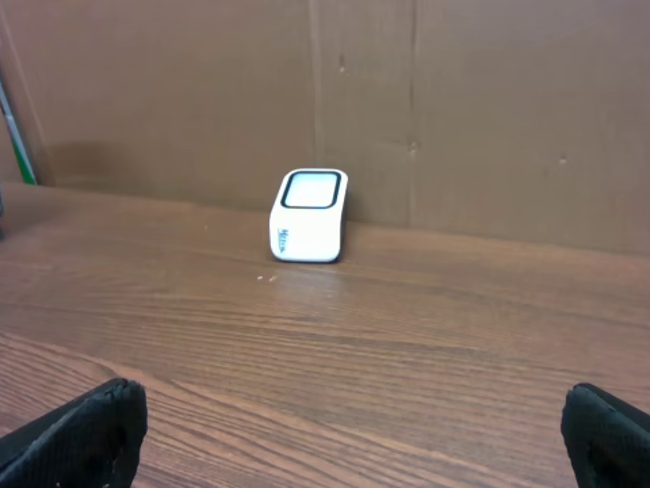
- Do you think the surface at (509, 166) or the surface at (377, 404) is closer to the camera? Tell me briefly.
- Should be the surface at (377, 404).
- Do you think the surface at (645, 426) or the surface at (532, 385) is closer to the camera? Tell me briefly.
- Should be the surface at (645, 426).
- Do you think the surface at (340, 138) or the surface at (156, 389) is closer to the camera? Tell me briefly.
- Should be the surface at (156, 389).
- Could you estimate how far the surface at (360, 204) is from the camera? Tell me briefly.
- About 67 centimetres.
